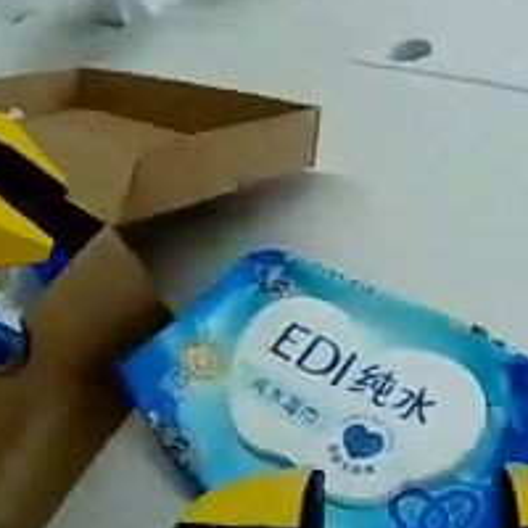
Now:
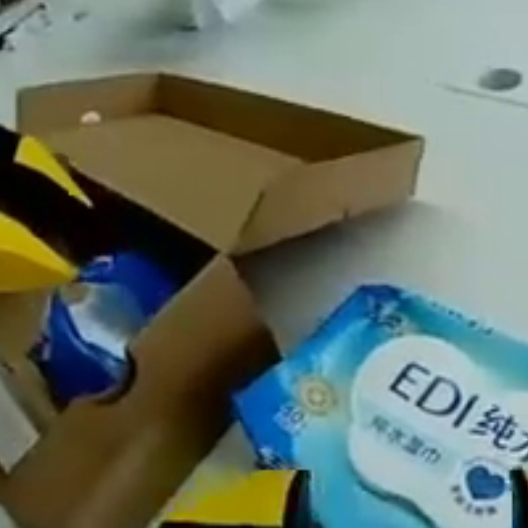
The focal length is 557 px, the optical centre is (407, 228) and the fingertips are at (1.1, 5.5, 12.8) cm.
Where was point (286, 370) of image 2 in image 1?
[172, 337]
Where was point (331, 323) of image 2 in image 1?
[218, 289]
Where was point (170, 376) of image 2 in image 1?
[64, 347]
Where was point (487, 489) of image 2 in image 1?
[365, 448]
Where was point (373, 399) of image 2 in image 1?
[255, 361]
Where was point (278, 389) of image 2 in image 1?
[164, 355]
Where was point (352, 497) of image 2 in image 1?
[236, 459]
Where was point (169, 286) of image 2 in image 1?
[62, 261]
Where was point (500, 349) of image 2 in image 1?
[382, 308]
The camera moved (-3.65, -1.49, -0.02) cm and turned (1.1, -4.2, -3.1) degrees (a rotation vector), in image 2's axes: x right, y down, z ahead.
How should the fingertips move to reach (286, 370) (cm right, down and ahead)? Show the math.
Same point in image 1: (172, 337)
Lens distortion: too large to triangulate
Depth ≈ 23.3 cm
Right of the camera ≈ -5.3 cm
Down from the camera ≈ 6.2 cm
Offset = (right, down, depth) - fingertips = (-5.3, 6.2, 23.3) - (1.1, 5.5, 12.8) = (-6.4, 0.7, 10.5) cm
Would closing now pinch that exact spot? no
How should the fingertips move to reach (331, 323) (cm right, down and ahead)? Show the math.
Same point in image 1: (218, 289)
Lens distortion: too large to triangulate
Depth ≈ 25.6 cm
Right of the camera = (x - centre x) * depth / focal length = (331 - 407) * 25.6 / 557 = -3.5 cm
Down from the camera = (y - centre y) * depth / focal length = (323 - 228) * 25.6 / 557 = 4.4 cm
Offset = (right, down, depth) - fingertips = (-3.5, 4.4, 25.6) - (1.1, 5.5, 12.8) = (-4.6, -1.1, 12.8) cm
Would closing now pinch that exact spot? no
